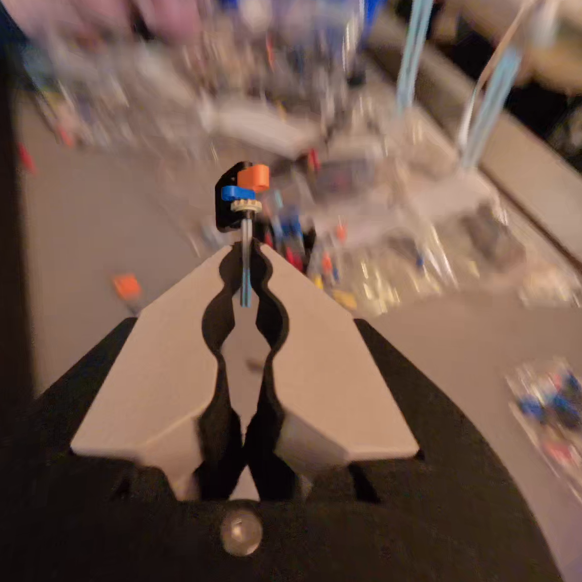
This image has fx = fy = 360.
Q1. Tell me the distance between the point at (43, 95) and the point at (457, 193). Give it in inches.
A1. 16.5in

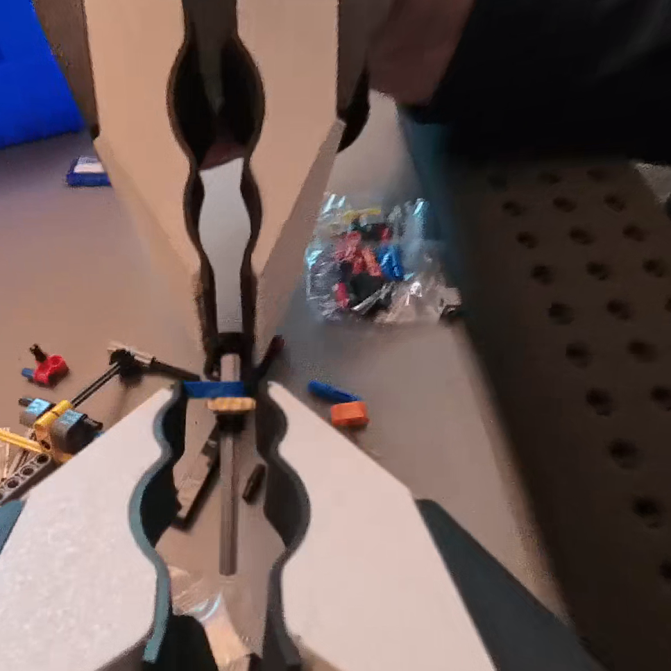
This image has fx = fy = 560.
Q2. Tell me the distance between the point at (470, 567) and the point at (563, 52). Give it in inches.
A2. 10.4in

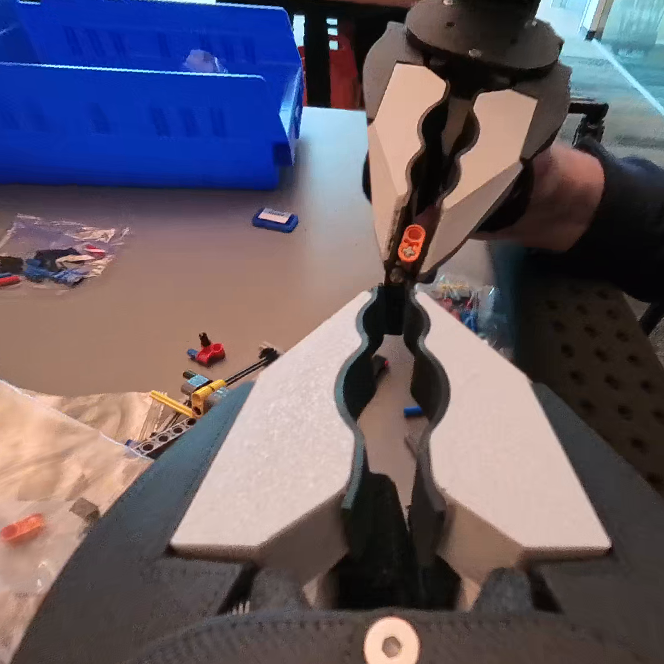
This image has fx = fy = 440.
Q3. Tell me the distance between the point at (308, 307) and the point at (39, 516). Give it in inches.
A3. 7.4in

